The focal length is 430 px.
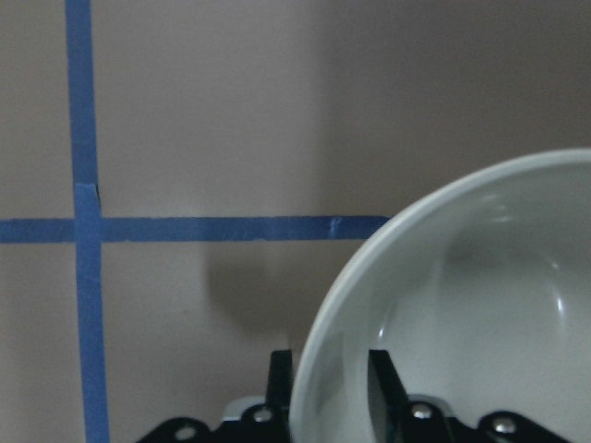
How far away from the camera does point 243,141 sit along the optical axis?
0.171m

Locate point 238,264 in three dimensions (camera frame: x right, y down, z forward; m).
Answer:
(-0.024, 0.017, 0.177)

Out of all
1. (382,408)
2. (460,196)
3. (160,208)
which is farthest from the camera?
(160,208)

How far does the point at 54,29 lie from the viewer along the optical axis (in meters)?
0.163

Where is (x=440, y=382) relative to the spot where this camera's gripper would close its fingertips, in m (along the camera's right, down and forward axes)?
(0.045, 0.006, 0.011)

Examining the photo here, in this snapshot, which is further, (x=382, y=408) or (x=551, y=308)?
(x=551, y=308)

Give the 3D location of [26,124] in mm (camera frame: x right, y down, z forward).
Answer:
(-105, -39, 166)

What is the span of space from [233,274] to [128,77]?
88 millimetres

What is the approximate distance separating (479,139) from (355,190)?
5.5 cm

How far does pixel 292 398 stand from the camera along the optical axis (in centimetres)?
12.7

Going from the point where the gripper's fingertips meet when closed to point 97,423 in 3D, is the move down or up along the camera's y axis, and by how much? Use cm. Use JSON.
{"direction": "down", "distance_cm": 2.8}

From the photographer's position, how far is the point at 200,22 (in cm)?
16.6

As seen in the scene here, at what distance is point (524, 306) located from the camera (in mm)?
169

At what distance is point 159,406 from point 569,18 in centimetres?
23.3

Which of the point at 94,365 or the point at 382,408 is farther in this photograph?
the point at 94,365

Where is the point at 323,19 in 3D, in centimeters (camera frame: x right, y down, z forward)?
(1.0, -8.0, 16.8)

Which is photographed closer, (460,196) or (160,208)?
(460,196)

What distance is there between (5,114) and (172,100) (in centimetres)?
6.4

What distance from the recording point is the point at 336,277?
0.179 m

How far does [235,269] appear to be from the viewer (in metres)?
0.177

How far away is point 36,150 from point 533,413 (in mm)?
224

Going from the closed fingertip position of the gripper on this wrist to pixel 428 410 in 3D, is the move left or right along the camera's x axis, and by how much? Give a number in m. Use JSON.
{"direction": "right", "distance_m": 0.022}

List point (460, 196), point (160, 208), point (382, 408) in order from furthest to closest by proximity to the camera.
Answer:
point (160, 208)
point (460, 196)
point (382, 408)

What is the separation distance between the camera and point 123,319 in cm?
17.7

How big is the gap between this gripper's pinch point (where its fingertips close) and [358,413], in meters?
0.018

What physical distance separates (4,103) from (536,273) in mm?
216

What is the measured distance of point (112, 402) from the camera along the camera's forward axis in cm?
18.1
